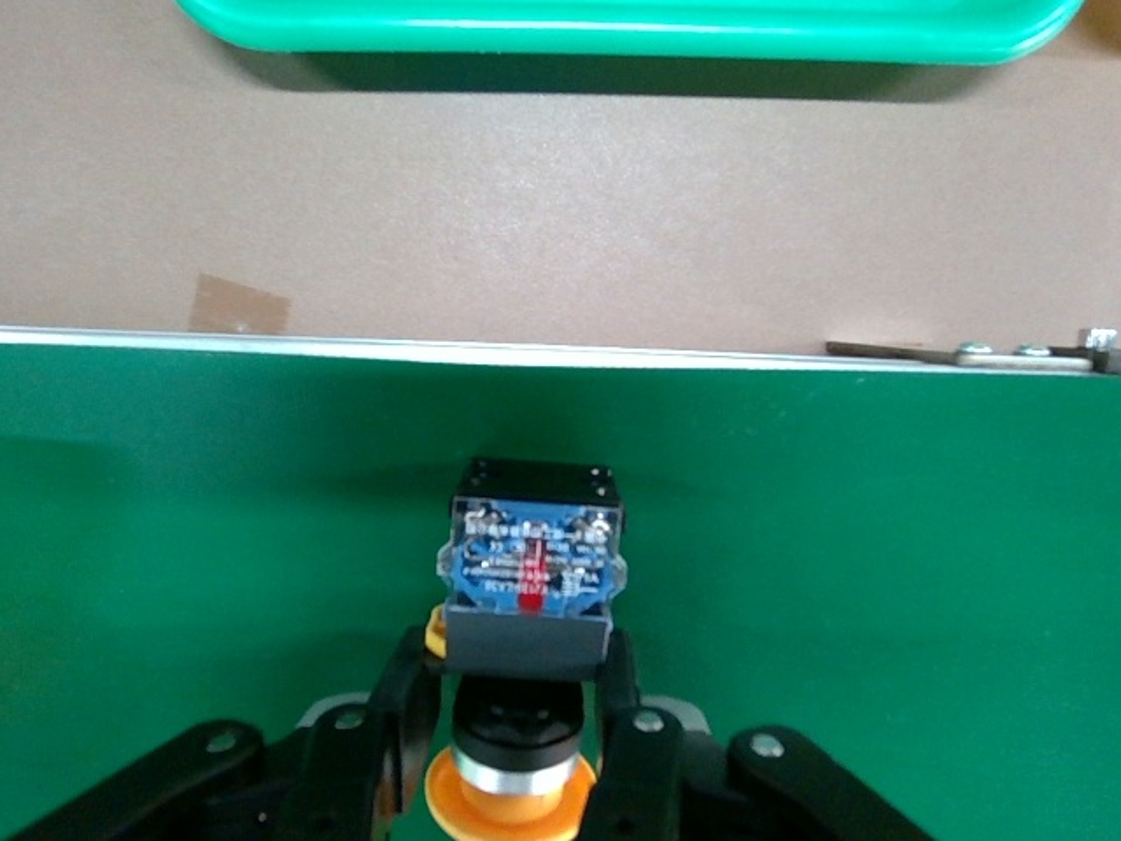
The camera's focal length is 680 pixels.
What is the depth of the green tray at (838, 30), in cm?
18.4
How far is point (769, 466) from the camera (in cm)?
15.5
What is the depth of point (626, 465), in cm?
15.4
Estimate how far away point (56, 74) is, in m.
0.20
